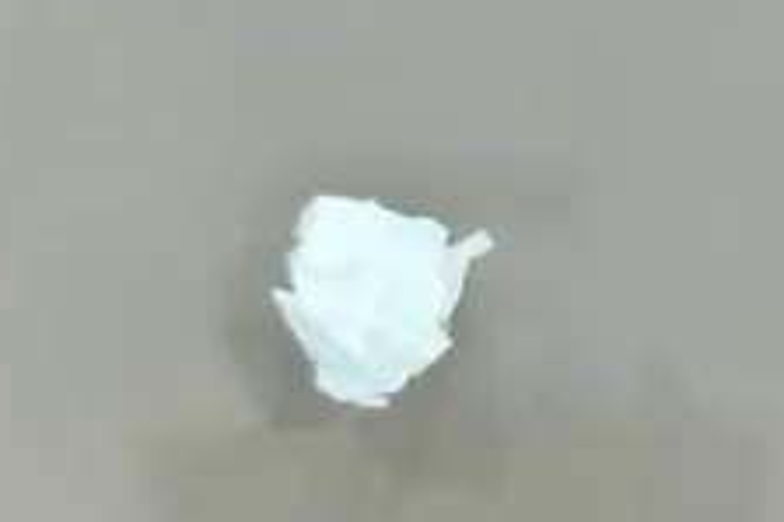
Would a ruler show the crumpled paper ball as wider than 3 in? Write 1 for yes and 0 for no.
0
Please tell me the depth of the crumpled paper ball as seen from the camera. Answer in a sentence.
By my estimate, the crumpled paper ball is 12.0 in from the camera.
